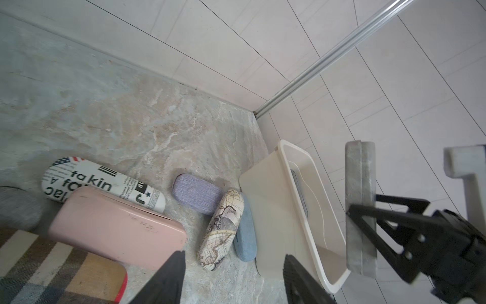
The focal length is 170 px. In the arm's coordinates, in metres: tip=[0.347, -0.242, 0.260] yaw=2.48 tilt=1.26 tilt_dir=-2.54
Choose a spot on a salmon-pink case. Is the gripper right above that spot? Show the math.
Salmon-pink case: pixel (102, 224)
Where the gripper would land: (120, 282)
Offset right in the picture ≈ -0.046 m
Offset up in the picture ≈ 0.054 m
Picture right, in the arm's axes = (cos(yaw), sin(yaw)) = (cos(2.48), sin(2.48)) = (-0.789, 0.614)
Picture up, in the arm's axes = (-sin(yaw), cos(yaw)) = (-0.614, -0.789)
Move = offset right × picture right + offset up × picture up = -0.046 × (-0.789, 0.614) + 0.054 × (-0.614, -0.789) = (0.003, -0.071) m
Goal = tip + move = (0.347, -0.242) + (0.003, -0.071) = (0.350, -0.313) m
Length of the move = √(0.003² + (-0.071)²) = 0.071 m
Lined up (within 0.02 m)? 0.071 ≥ 0.02, so no
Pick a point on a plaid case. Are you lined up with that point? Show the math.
Plaid case: pixel (49, 271)
Where the gripper would land: (120, 282)
Offset right in the picture ≈ -0.071 m
Offset up in the picture ≈ 0.003 m
Picture right, in the arm's axes = (cos(yaw), sin(yaw)) = (cos(2.48), sin(2.48)) = (-0.789, 0.614)
Picture up, in the arm's axes = (-sin(yaw), cos(yaw)) = (-0.614, -0.789)
Move = offset right × picture right + offset up × picture up = -0.071 × (-0.789, 0.614) + 0.003 × (-0.614, -0.789) = (0.054, -0.046) m
Goal = tip + move = (0.347, -0.242) + (0.054, -0.046) = (0.401, -0.288) m
Length of the move = √(0.054² + (-0.046)²) = 0.071 m
Lined up (within 0.02 m)? 0.071 ≥ 0.02, so no
